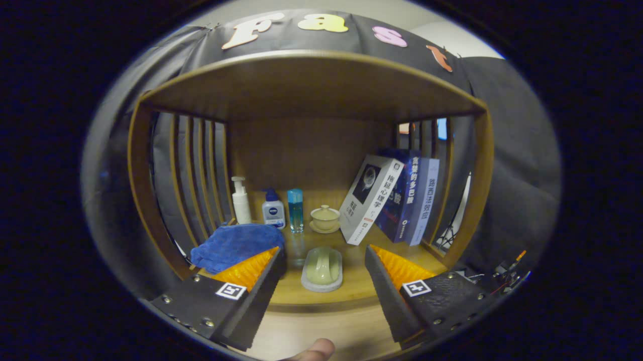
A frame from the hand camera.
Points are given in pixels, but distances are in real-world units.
### The point at (206,236) is how far from the point at (417,157)?
~529 mm.

### how far away is the point at (376,148) from the camera in this shot
~497 mm.

### Order the point at (206,236) and the point at (236,187) by distance to the camera: which is closest?
The point at (206,236).

